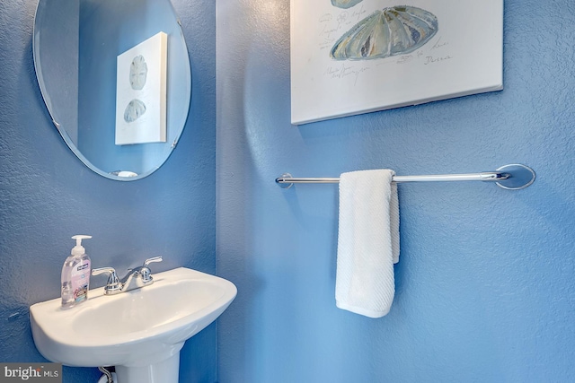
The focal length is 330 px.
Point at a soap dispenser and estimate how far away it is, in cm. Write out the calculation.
Pixel: (75, 274)
Endpoints: (71, 307), (81, 235)
Size in pixels = sqrt((81 - 71)^2 + (307 - 235)^2) = 73 px
Physical size: about 18.8 cm
Distance from the camera = focal length * physical size / size in pixels = 330 * 18.8 / 73 = 85.0 cm
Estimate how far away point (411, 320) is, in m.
0.853
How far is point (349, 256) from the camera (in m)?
0.869
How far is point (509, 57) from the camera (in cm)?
72.5
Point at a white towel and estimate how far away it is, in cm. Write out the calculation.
Pixel: (367, 243)
Endpoints: (366, 315), (369, 171)
Size in pixels = sqrt((369 - 366)^2 + (315 - 171)^2) = 144 px
Physical size: about 36.6 cm
Distance from the camera = focal length * physical size / size in pixels = 330 * 36.6 / 144 = 83.9 cm
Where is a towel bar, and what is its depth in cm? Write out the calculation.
Pixel: (499, 176)
Endpoints: (276, 181), (535, 176)
Size in pixels = sqrt((535 - 276)^2 + (181 - 176)^2) = 259 px
Physical size: about 56.9 cm
Distance from the camera = focal length * physical size / size in pixels = 330 * 56.9 / 259 = 72.5 cm
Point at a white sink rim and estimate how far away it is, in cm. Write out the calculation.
Pixel: (127, 343)
Endpoints: (35, 343), (233, 300)
Size in pixels = sqrt((233 - 35)^2 + (343 - 300)^2) = 203 px
Physical size: about 46.1 cm
Distance from the camera = focal length * physical size / size in pixels = 330 * 46.1 / 203 = 74.9 cm
